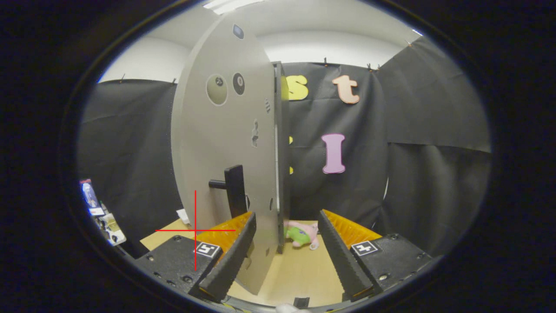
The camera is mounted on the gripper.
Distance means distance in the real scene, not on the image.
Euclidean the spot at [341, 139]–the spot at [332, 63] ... 764 millimetres
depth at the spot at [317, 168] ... 938 millimetres
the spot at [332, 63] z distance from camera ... 854 millimetres
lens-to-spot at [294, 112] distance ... 934 millimetres
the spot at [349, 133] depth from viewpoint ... 881 millimetres
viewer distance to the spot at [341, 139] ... 893 millimetres
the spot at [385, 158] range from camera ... 830 millimetres
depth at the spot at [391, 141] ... 774 millimetres
